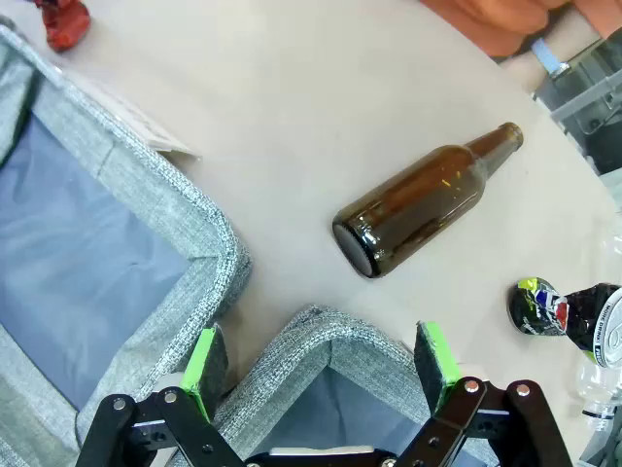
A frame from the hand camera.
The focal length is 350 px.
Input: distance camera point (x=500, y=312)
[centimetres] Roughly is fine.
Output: 28
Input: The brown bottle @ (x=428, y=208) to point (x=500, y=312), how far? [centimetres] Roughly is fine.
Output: 13
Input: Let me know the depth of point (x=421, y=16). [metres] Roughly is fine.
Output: 0.32
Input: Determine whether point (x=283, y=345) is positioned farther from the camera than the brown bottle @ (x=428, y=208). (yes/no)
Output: no
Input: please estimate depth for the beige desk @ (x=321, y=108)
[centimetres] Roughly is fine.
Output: 28
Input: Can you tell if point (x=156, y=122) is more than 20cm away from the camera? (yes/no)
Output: yes
